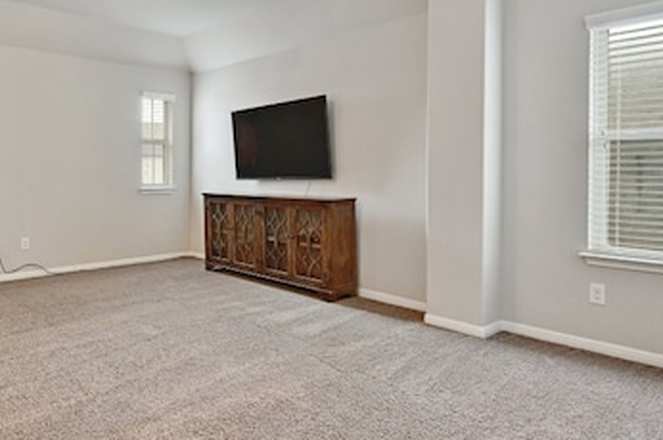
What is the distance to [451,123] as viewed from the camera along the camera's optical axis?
381cm

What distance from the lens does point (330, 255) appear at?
454 centimetres

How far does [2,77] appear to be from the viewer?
14.5ft

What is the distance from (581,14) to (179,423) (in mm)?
3401

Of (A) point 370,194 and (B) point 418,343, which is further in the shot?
(A) point 370,194

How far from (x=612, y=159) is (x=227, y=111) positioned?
3816 millimetres

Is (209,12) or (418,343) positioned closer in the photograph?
(418,343)

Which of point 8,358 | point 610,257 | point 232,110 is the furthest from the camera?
point 232,110

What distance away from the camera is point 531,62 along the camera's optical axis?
371 centimetres

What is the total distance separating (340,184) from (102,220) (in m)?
2.75

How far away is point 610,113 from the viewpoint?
3526 millimetres

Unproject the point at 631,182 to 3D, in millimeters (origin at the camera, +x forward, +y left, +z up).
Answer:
(3515, -1759, 252)

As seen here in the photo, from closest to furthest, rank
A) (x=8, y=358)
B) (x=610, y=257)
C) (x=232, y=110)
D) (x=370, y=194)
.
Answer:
(x=8, y=358) → (x=610, y=257) → (x=370, y=194) → (x=232, y=110)

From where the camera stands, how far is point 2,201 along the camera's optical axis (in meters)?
4.56

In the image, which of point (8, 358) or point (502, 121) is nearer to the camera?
point (8, 358)

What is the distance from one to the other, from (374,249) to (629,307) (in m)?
1.83

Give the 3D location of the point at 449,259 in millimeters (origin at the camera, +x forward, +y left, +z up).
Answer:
(3898, -788, -260)

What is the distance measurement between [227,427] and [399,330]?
5.92 ft

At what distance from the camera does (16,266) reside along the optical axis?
185 inches

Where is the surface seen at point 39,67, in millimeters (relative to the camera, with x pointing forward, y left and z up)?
(4704, 3051, 1591)

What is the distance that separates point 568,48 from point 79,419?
142 inches

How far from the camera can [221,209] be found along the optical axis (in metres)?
5.45

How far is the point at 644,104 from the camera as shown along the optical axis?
3411 mm
